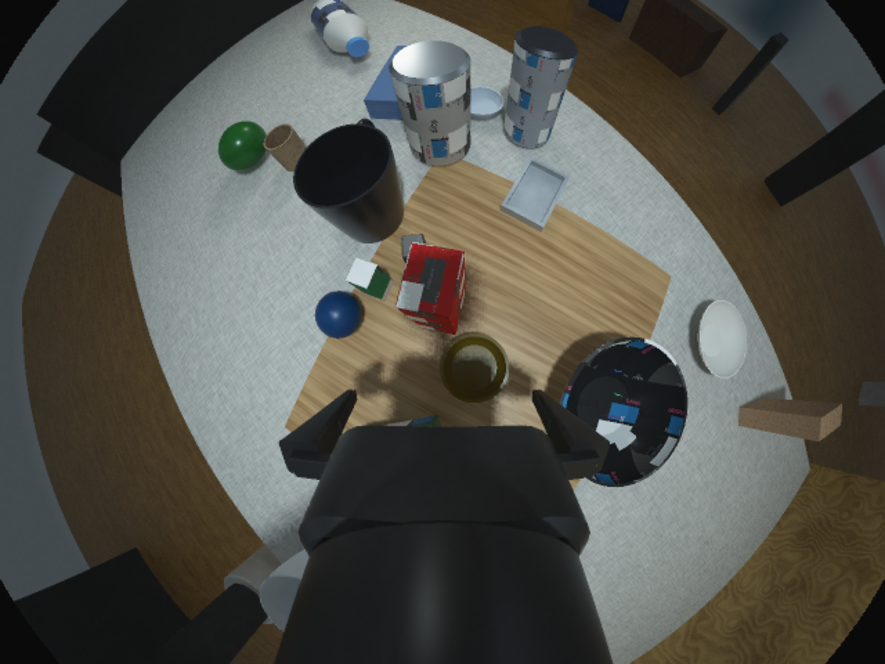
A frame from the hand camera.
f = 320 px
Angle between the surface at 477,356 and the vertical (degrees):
90
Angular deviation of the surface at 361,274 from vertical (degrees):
89
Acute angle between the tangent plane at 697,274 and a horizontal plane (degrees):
0
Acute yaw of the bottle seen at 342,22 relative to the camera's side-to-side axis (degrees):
63
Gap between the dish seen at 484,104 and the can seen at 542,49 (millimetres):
10
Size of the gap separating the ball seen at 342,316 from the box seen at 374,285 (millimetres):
8
